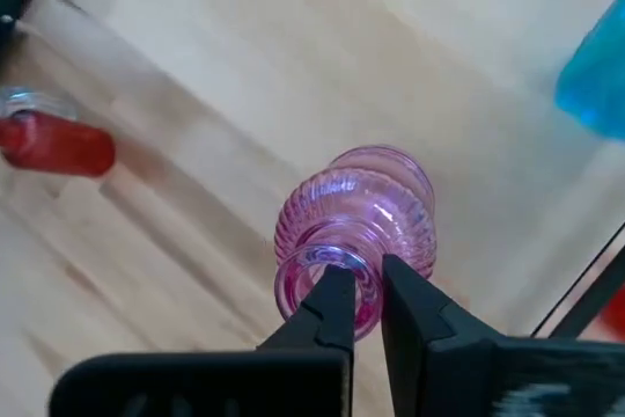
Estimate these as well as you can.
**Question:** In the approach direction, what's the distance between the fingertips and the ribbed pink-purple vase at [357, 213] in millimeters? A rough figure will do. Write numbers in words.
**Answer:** fifteen millimetres

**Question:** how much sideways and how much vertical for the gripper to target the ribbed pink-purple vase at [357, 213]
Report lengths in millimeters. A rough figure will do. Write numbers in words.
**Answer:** left two millimetres, up twelve millimetres

